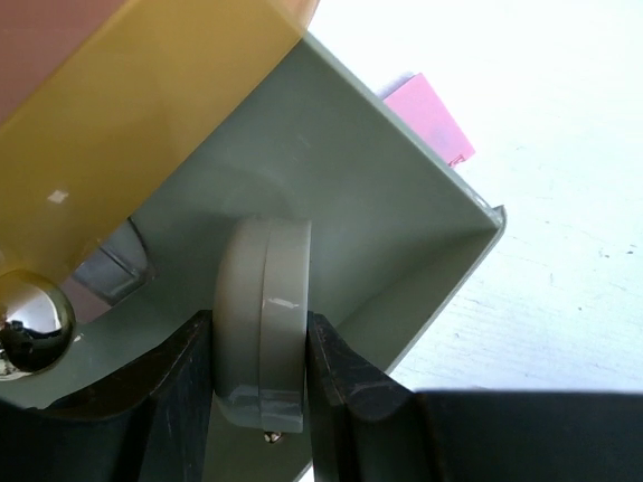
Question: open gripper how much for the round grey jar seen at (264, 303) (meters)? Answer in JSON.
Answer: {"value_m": 0.027}

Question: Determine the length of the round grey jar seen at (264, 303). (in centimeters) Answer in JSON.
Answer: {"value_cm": 7.0}

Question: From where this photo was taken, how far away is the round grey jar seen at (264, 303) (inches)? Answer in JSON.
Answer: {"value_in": 5.0}

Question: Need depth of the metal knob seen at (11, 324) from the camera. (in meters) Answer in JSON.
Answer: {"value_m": 0.083}

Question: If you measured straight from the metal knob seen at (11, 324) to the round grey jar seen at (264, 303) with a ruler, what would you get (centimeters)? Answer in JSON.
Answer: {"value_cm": 6.5}

